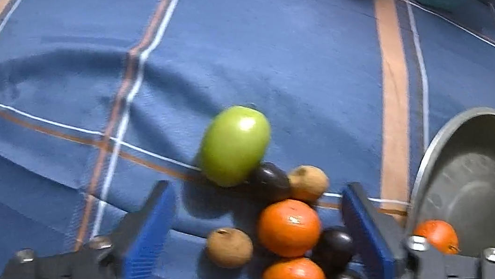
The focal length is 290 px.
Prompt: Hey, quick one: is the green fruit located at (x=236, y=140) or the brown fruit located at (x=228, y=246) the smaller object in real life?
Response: The brown fruit

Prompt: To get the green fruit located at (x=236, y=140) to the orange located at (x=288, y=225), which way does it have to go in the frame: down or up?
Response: Down

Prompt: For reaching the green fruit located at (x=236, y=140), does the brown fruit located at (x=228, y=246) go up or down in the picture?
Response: Up

